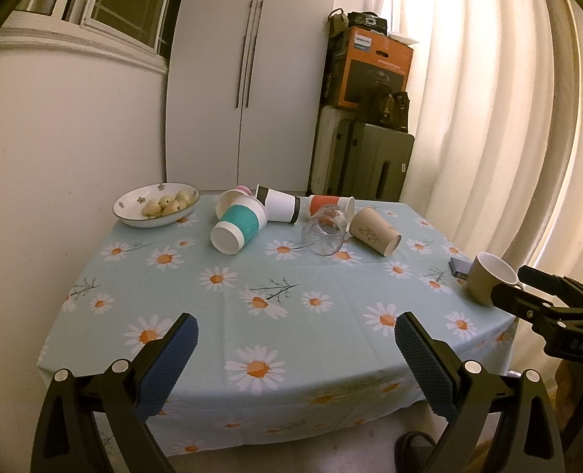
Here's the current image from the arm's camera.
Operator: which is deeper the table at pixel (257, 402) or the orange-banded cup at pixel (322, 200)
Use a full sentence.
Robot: Depth comparison of the table at pixel (257, 402) and the orange-banded cup at pixel (322, 200): the farther is the orange-banded cup.
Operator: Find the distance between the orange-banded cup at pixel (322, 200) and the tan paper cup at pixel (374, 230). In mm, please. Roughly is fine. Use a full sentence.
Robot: A string stretched from the orange-banded cup at pixel (322, 200) to the tan paper cup at pixel (374, 230) would measure 128 mm.
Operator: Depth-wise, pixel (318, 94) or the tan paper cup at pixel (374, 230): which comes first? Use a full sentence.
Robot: Weighing pixel (318, 94) against the tan paper cup at pixel (374, 230) for camera distance, the nearer is the tan paper cup at pixel (374, 230).
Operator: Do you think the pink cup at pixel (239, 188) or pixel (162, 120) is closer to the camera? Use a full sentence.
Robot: Out of the pink cup at pixel (239, 188) and pixel (162, 120), closest to the camera is the pink cup at pixel (239, 188).
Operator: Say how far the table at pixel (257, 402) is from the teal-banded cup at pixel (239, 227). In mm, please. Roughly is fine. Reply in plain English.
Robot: Straight-line distance, the table at pixel (257, 402) to the teal-banded cup at pixel (239, 227): 257 mm.
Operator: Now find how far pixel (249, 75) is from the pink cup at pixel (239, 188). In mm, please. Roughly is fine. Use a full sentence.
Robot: The real-world distance between the pink cup at pixel (239, 188) and pixel (249, 75) is approximately 1229 mm.
